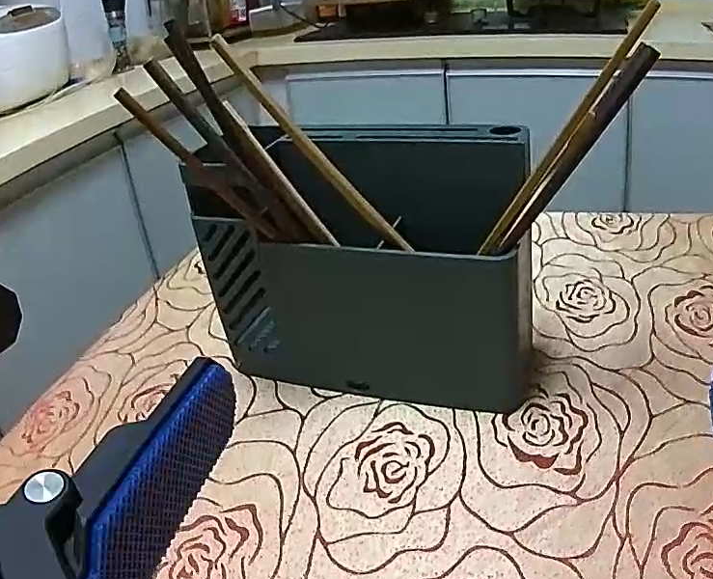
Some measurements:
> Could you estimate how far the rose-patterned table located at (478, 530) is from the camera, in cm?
Approx. 29.1 cm.
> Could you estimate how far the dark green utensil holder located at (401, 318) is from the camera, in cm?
Approx. 34.8 cm.
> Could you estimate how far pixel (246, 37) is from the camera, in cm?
Approx. 151.7 cm.
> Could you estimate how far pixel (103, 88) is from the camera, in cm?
Approx. 107.1 cm.
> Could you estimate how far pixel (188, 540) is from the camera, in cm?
Approx. 30.9 cm.
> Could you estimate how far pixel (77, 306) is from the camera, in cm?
Approx. 88.8 cm.
